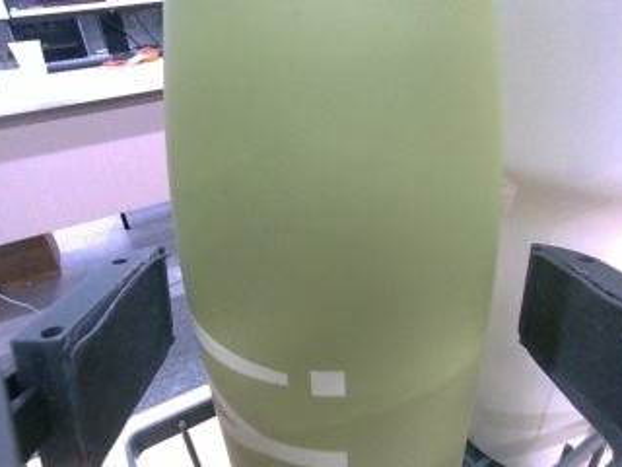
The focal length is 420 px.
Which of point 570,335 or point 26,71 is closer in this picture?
point 570,335

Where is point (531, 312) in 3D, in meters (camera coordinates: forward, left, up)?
(0.092, -0.048, -0.017)

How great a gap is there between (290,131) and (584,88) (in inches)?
3.01

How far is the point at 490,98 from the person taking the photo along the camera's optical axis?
61 mm

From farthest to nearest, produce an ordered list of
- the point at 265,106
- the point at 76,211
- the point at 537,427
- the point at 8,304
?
the point at 8,304
the point at 76,211
the point at 537,427
the point at 265,106

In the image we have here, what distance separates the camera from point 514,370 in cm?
15.4

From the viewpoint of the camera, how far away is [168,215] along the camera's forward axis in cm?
209.1

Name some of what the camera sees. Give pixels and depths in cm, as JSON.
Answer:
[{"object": "green bottle", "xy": [335, 224], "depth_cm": 6.6}]

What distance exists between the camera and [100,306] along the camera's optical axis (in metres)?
0.071

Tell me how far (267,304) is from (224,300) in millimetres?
10

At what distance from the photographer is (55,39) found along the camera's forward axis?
329.8 centimetres

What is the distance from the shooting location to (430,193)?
6.7 centimetres

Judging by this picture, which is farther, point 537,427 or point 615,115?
point 537,427

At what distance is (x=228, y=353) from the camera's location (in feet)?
0.277

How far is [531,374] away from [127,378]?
13.7 cm

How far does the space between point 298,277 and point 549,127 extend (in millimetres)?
78

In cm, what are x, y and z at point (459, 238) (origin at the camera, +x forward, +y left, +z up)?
(7.2, -2.6, -0.1)

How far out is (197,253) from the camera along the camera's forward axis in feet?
0.263
